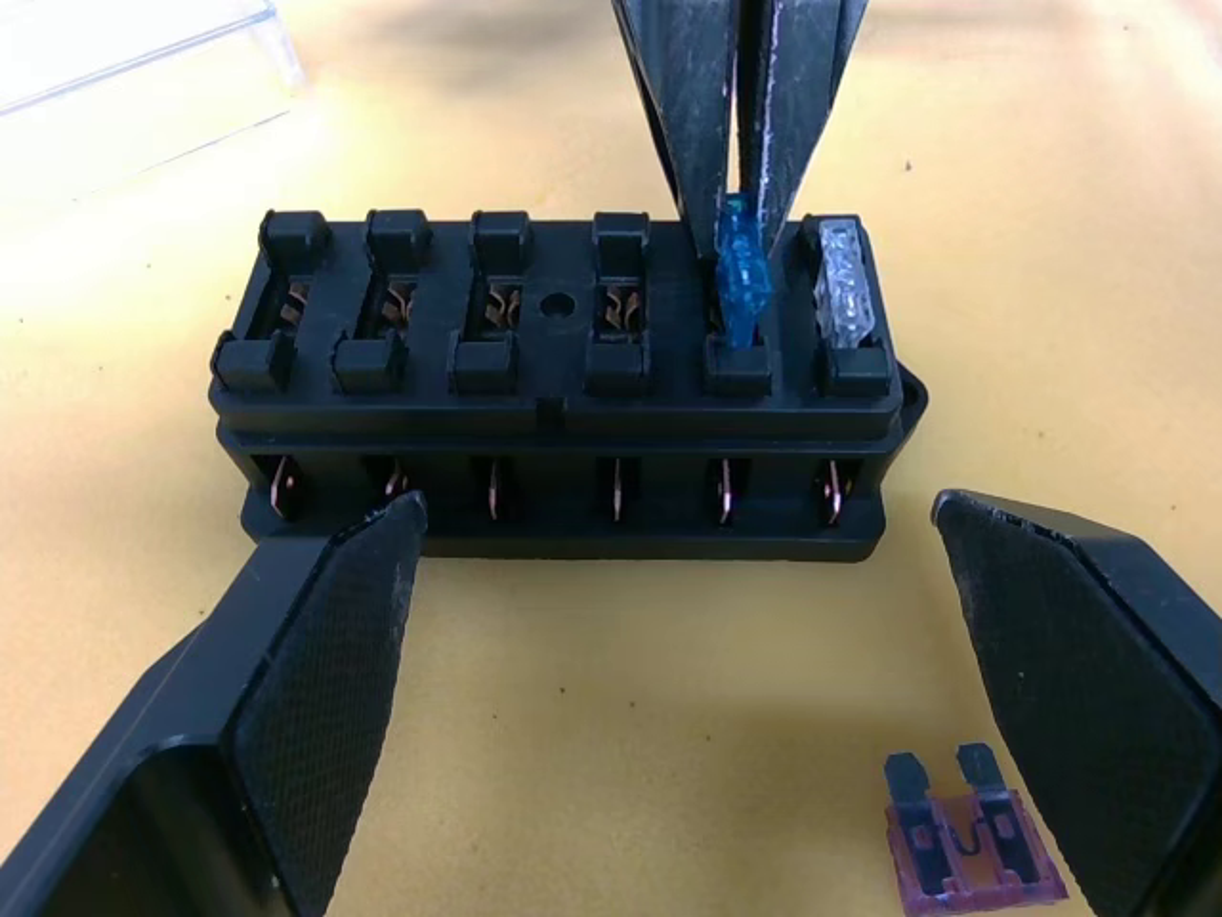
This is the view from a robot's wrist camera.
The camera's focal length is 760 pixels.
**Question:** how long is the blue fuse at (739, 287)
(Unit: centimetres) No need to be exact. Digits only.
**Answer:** 2

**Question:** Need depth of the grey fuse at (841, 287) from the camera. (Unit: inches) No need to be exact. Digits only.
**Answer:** 4

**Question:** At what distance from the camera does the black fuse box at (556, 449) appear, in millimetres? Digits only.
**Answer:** 98

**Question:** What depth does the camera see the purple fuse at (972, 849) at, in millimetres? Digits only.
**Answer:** 85

